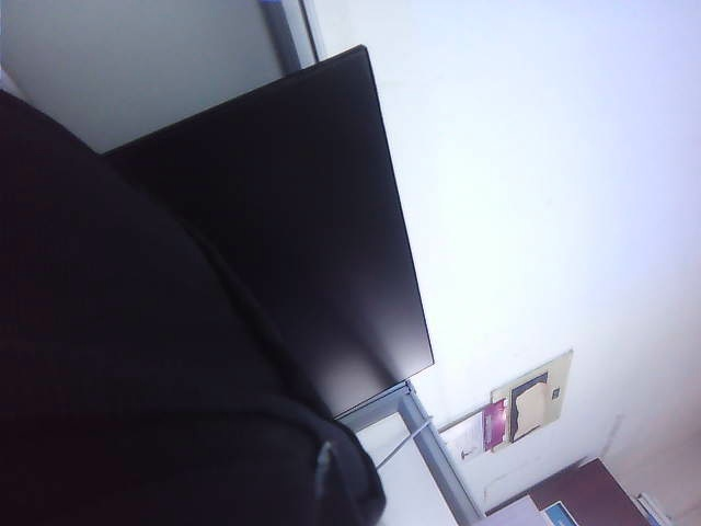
Question: What depth does the camera see the point at (333, 156) at? Round it.
Answer: 48 cm

Question: Next, the distance between the point at (206, 20) and the point at (474, 24). Round it.
Answer: 29 cm

Question: Please tell me the depth of the point at (629, 423) as seen from the camera. Round it.
Answer: 143 cm

